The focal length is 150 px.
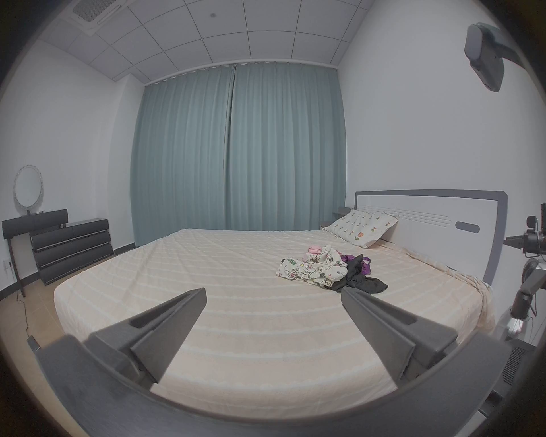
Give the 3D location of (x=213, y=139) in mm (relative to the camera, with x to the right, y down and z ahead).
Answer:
(-795, -1053, 1759)

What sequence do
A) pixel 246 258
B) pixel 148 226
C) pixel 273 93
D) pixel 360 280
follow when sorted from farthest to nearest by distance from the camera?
1. pixel 148 226
2. pixel 273 93
3. pixel 246 258
4. pixel 360 280

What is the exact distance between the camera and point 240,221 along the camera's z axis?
1904 millimetres

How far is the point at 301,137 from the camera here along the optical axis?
1783 mm

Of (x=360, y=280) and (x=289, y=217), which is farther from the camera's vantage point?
(x=289, y=217)

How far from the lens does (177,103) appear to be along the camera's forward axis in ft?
5.425

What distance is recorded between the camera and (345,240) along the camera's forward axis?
119.1 cm

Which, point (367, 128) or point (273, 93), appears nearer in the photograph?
point (367, 128)

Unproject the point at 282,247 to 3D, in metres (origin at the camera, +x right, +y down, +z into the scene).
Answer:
(0.070, 0.212, 1.061)

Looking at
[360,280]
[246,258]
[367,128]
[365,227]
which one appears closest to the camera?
[360,280]

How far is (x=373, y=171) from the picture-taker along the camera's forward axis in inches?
50.08

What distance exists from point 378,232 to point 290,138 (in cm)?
151.7

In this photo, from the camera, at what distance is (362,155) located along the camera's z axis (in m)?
1.429

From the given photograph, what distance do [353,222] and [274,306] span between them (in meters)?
1.195

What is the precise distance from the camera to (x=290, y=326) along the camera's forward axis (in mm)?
370

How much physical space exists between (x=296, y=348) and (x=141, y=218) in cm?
270.8

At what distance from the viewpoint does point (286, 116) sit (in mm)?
1743

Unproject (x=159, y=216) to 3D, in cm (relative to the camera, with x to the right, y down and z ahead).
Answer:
(-170.2, -2.7, 188.8)

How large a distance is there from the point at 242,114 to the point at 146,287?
2113 millimetres

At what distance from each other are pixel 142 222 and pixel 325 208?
110.70 inches

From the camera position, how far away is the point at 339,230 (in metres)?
1.356

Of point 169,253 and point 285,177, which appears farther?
point 285,177

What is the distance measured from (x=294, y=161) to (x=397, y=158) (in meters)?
1.183
